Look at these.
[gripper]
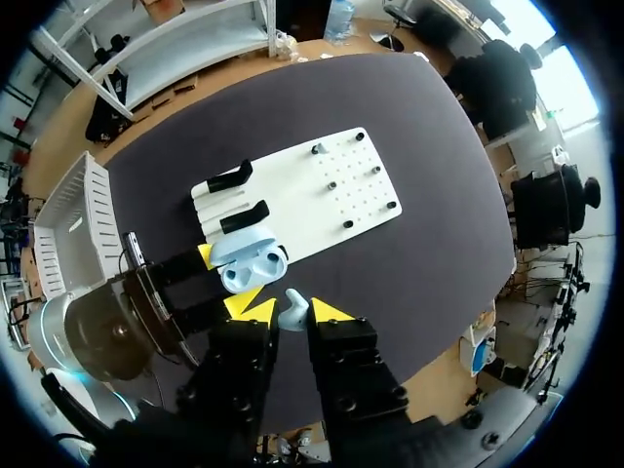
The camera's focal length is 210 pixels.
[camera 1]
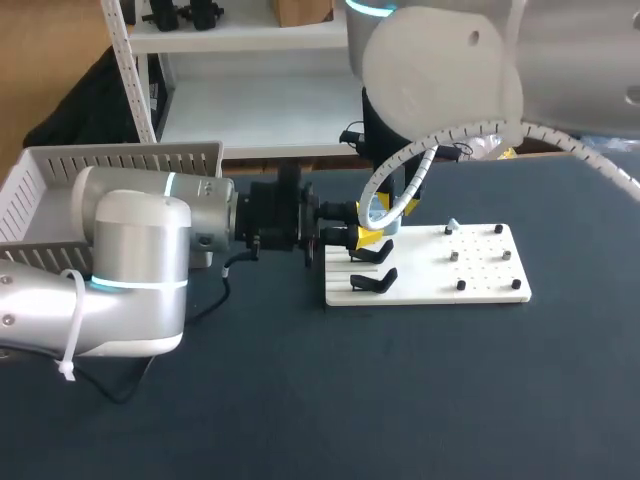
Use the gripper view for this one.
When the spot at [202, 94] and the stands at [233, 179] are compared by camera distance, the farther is the spot at [202, 94].
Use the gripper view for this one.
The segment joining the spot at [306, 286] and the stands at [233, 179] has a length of 183 mm.
